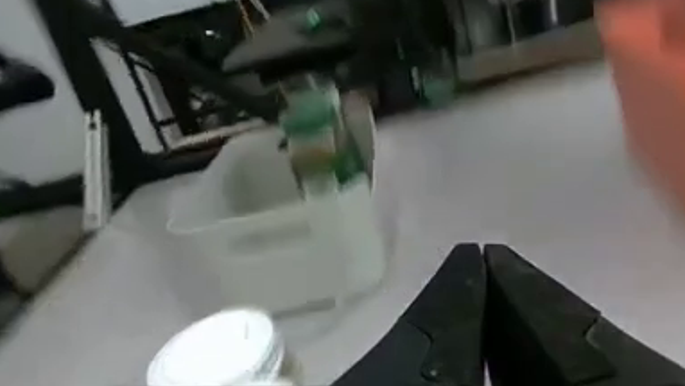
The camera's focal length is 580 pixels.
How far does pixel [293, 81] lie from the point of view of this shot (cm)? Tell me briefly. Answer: Maybe 112.2 centimetres.
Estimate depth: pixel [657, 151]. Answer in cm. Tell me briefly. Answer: Around 39.6 centimetres.
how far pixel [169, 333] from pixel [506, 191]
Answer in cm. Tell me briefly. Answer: They're about 28.8 centimetres apart.
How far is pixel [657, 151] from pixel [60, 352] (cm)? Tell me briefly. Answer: About 47.9 centimetres, straight-line.
